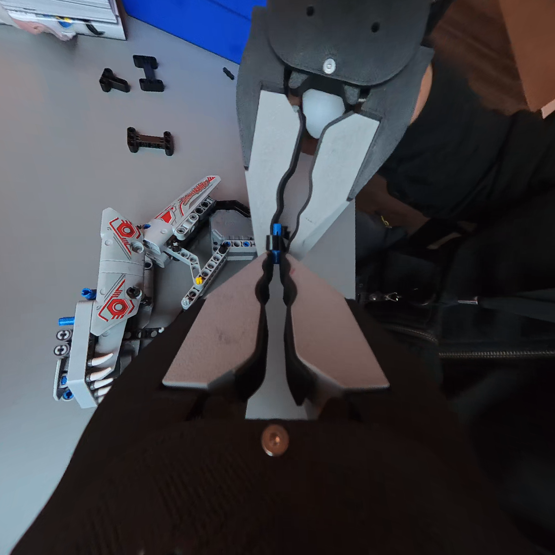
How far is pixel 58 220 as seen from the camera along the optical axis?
19.5 cm

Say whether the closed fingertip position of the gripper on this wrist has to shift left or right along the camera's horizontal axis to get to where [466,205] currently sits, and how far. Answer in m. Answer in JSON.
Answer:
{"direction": "right", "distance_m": 0.261}

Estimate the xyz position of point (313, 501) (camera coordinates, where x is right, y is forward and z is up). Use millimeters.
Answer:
(6, 42, -40)

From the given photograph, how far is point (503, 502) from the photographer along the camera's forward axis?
0.193m

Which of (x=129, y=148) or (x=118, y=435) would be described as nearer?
(x=118, y=435)

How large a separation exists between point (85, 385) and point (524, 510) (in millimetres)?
329

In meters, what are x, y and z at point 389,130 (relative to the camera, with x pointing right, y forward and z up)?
(0.057, 0.119, 0.075)

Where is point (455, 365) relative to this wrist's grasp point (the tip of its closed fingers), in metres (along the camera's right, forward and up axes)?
(0.191, 0.097, -0.109)

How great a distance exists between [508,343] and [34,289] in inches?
16.57

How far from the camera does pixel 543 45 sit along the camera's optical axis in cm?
266.5

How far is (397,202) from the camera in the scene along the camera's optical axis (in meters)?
1.018

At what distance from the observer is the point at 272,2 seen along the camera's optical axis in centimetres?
10.8

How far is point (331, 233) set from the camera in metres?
0.275

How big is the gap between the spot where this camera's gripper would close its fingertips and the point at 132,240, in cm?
10.0

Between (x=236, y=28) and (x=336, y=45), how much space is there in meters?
0.247

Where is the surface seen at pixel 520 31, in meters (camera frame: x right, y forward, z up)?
(2.719, 2.609, 2.751)

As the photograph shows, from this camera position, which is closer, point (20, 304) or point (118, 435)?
point (118, 435)

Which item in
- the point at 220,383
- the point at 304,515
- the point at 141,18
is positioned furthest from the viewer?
the point at 141,18

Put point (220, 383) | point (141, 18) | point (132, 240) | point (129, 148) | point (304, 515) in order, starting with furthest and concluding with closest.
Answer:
1. point (141, 18)
2. point (129, 148)
3. point (132, 240)
4. point (220, 383)
5. point (304, 515)

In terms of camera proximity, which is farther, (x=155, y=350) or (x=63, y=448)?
(x=63, y=448)

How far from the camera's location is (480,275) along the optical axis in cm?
25.9

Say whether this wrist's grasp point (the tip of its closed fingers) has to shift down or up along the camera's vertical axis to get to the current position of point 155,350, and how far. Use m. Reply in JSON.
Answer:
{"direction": "down", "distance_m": 0.038}

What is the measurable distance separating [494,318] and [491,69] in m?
3.412

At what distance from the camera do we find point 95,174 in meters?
0.214

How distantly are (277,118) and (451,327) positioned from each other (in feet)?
0.902

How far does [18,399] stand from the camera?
0.159 m

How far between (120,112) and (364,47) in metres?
0.247
